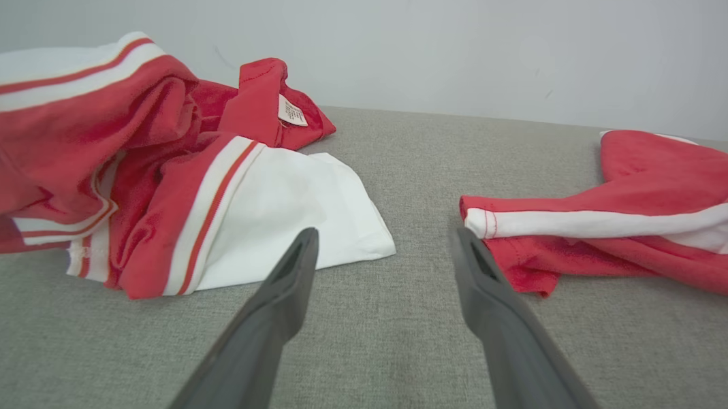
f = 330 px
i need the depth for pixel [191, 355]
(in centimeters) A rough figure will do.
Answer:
Around 16 cm.
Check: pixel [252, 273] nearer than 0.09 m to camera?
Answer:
no
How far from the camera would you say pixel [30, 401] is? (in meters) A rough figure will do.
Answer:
Roughly 0.14 m.
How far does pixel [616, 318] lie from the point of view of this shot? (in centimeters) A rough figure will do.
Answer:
17 cm.
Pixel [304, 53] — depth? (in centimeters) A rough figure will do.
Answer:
Somewhere near 58 cm.
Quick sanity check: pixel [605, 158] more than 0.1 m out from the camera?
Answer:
yes
